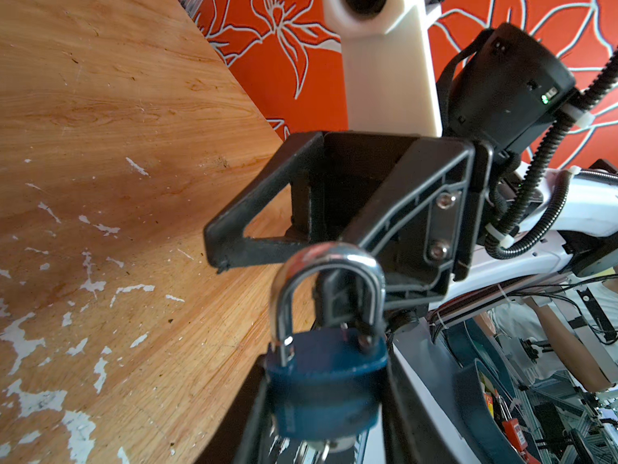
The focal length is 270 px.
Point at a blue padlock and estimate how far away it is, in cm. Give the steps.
Pixel: (329, 382)
Edges: (321, 440), (334, 241)
Apparent size = √((334 − 321)² + (440 − 241)²) = 199 px
Actual size ≈ 5.7 cm
Depth = focal length × actual size ÷ apparent size = 270 × 5.7 ÷ 199 = 7.7 cm
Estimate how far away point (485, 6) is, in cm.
52.9
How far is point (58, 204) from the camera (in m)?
0.245
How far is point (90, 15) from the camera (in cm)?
40.3
